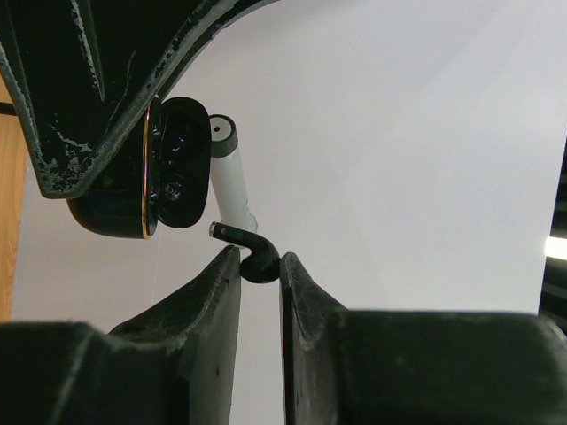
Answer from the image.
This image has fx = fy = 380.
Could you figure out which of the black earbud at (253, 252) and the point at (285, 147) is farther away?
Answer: The point at (285, 147).
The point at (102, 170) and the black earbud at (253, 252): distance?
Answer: 5.9 centimeters.
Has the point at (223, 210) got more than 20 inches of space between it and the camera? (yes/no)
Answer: No.
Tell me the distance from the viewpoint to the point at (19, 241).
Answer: 63.0 centimeters.
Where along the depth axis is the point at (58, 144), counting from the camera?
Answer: 11.4 centimeters.
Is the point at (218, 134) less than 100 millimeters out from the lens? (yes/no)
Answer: No.
